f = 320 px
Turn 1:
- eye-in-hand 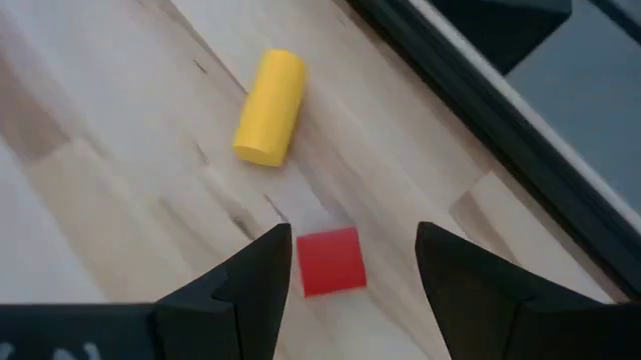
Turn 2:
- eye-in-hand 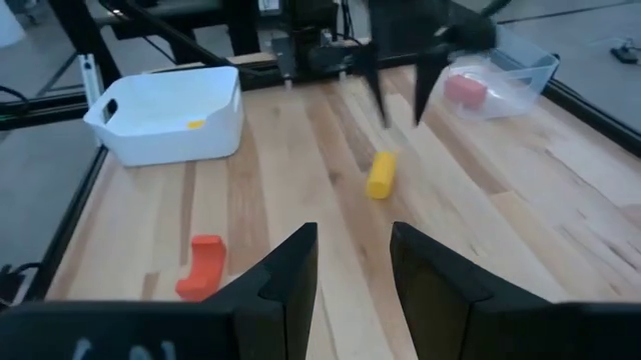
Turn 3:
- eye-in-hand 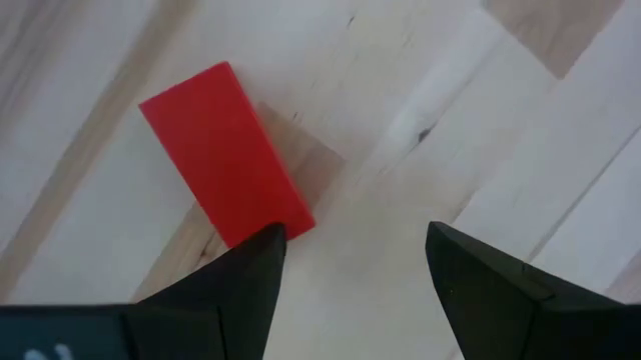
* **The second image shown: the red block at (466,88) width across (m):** 0.041
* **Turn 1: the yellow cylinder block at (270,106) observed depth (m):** 0.164
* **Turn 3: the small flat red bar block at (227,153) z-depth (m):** 0.091
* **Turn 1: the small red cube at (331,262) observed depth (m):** 0.152
